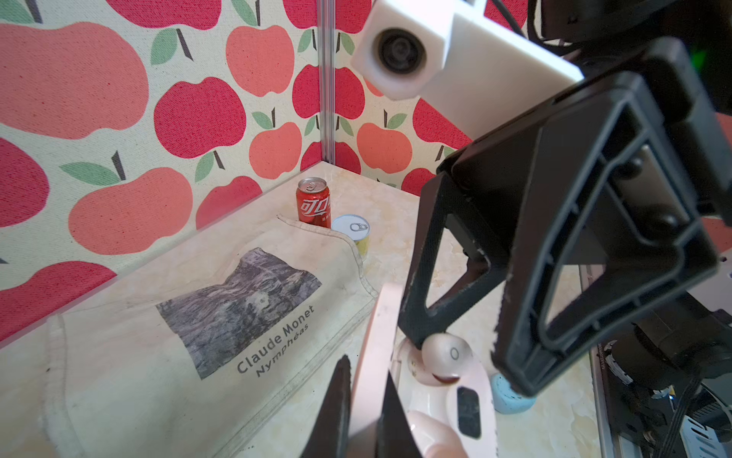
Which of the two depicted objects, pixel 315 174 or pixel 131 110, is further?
pixel 315 174

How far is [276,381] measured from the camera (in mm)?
310

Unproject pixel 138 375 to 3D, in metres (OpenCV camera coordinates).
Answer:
(-0.208, 0.132, 0.239)

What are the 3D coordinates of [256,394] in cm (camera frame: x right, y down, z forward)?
(-11.8, 18.0, 29.0)

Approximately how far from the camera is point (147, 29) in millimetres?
409

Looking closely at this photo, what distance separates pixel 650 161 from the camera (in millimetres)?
71

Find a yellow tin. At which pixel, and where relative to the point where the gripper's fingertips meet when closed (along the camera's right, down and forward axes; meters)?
[352,232], offset (-0.016, -0.037, 0.382)

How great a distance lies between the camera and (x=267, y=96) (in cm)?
63.5

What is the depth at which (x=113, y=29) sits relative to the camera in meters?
0.377

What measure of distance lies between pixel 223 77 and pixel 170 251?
347 millimetres

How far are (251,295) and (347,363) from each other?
27.7 cm

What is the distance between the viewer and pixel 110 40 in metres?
0.378

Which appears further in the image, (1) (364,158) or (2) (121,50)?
(1) (364,158)

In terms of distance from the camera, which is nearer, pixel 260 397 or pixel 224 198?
pixel 260 397

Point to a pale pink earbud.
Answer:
[445, 353]

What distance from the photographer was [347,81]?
74.4cm

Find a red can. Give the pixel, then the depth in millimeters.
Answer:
[313,202], 475 millimeters

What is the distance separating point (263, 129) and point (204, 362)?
0.535 meters

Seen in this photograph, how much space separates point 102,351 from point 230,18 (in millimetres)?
560

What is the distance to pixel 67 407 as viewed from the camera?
209 mm
